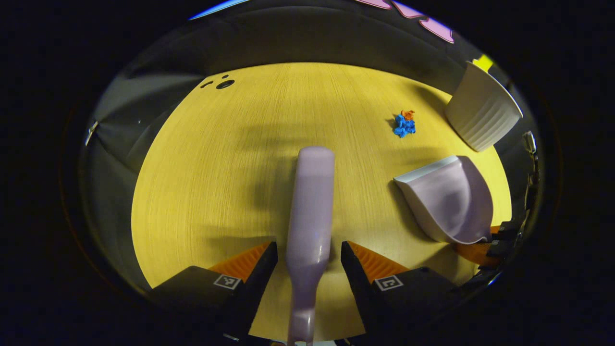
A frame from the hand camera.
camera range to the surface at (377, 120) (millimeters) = 247
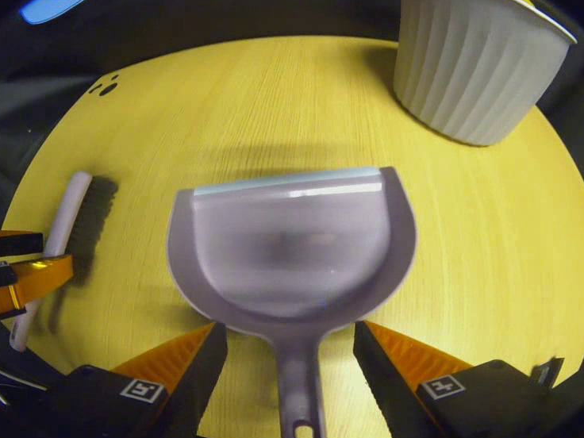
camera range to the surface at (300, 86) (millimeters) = 314
